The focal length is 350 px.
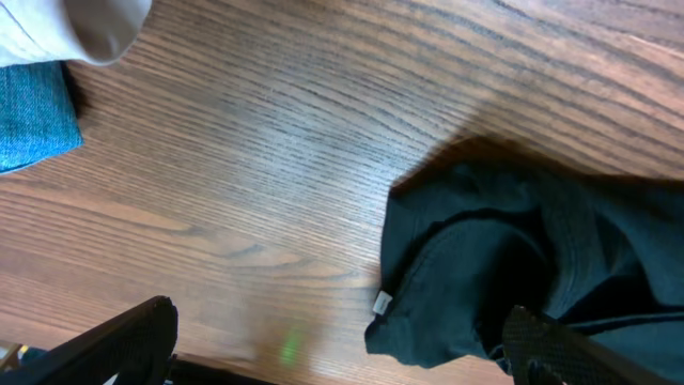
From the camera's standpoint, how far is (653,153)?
0.469 feet

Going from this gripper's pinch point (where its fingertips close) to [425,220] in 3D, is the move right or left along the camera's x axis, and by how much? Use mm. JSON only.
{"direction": "right", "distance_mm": 42}

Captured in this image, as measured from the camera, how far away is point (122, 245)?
227 millimetres

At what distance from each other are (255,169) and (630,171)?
0.558 ft

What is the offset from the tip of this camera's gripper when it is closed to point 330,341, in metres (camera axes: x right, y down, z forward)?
(-0.009, 0.085, 0.182)

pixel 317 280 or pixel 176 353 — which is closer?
pixel 317 280

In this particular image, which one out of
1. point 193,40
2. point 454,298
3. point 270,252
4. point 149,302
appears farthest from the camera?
point 270,252

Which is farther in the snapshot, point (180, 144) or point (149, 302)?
point (180, 144)

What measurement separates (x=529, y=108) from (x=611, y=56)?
0.030 m

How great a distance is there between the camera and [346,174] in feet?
0.554

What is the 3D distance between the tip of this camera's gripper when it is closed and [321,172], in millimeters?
87

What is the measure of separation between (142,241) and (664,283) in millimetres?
284

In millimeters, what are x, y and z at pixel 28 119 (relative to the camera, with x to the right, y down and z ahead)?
(-126, -30, 137)

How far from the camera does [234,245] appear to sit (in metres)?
0.214

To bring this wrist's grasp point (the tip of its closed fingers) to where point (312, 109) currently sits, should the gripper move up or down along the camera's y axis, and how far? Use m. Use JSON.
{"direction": "up", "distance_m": 0.070}

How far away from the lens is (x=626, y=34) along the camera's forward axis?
0.383 ft

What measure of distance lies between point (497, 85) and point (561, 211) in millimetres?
66

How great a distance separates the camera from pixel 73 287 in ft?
0.886

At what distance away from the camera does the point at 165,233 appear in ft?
0.702

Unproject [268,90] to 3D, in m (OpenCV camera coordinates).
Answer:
(-0.031, -0.043, 0.145)

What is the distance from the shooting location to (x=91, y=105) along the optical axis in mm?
160

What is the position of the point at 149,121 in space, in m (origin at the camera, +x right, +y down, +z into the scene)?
(-0.091, -0.034, 0.162)

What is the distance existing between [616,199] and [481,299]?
3.13 inches

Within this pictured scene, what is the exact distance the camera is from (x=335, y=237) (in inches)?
7.80

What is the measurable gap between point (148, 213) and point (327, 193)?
0.365 ft

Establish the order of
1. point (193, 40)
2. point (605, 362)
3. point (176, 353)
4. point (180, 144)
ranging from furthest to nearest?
point (176, 353) → point (180, 144) → point (193, 40) → point (605, 362)

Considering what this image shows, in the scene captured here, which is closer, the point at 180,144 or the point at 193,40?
the point at 193,40
